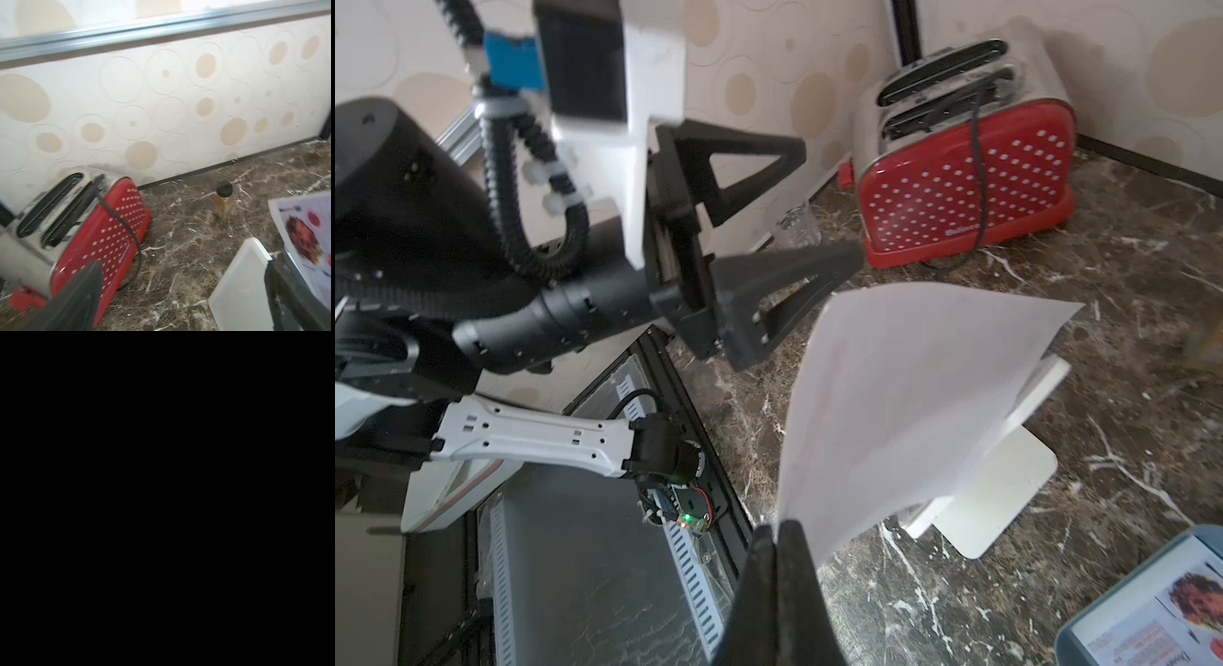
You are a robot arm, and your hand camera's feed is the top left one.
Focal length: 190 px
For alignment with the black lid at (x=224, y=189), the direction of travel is right.
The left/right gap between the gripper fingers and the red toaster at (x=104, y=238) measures 15.0 cm left.
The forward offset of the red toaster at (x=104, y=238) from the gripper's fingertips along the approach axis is 19.4 cm.
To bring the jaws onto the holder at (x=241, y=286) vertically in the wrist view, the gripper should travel 19.9 cm down.
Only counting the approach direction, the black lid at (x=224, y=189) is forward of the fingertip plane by 33.1 cm.
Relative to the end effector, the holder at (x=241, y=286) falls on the right.
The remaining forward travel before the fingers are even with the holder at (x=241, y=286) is 11.5 cm.
